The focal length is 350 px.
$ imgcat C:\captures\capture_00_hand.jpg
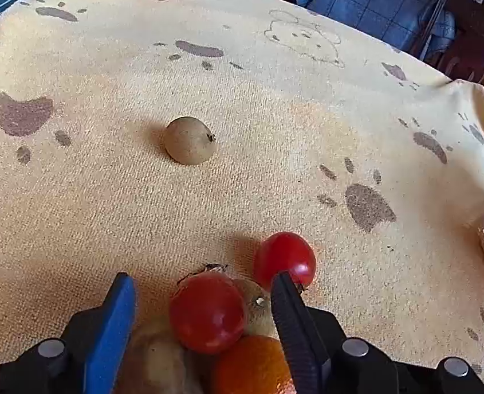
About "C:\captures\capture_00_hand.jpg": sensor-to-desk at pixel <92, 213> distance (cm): 15.7
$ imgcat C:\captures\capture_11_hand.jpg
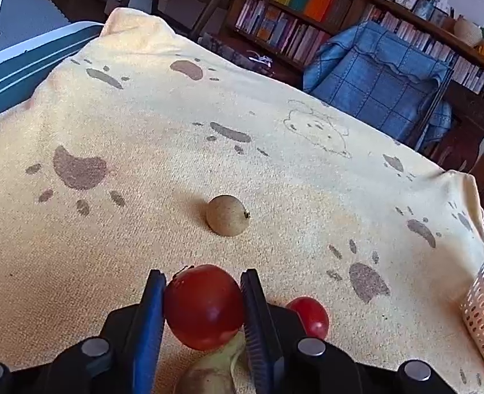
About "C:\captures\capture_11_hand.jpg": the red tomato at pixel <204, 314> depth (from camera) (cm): 10.8
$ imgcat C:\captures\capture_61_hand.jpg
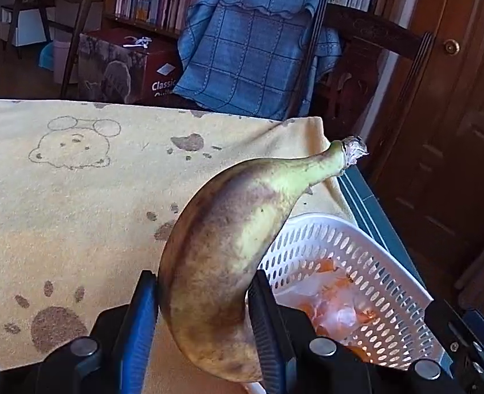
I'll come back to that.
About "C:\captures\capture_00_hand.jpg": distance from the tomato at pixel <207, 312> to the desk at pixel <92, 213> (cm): 8.2
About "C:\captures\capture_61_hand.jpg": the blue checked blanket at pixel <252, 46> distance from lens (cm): 125.0
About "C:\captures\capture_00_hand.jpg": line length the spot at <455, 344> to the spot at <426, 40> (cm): 121.9
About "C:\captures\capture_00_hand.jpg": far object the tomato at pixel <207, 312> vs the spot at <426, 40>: spot at <426, 40>
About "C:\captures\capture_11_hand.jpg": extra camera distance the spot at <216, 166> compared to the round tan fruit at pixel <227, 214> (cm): 5.4
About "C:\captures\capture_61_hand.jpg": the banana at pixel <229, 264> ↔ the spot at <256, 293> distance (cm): 1.3
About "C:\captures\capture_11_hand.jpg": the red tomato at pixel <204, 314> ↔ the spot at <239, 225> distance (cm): 12.3
